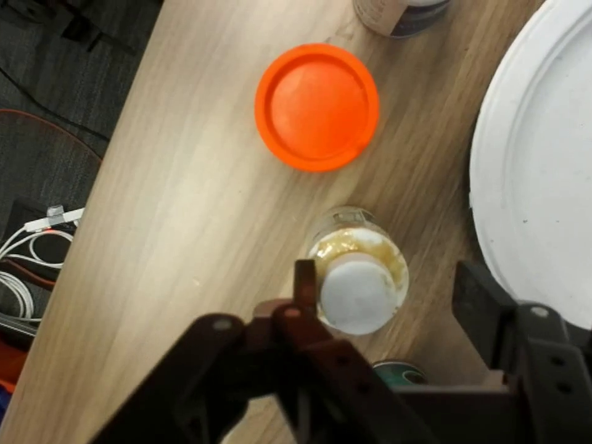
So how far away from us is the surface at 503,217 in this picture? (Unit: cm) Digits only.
22.1
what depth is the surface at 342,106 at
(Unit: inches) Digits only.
7.3
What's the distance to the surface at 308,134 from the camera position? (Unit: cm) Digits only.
18.8
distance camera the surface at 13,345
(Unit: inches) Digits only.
54.3
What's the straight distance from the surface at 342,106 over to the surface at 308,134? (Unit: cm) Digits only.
1.8
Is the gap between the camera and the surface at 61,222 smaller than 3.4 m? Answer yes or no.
Yes.
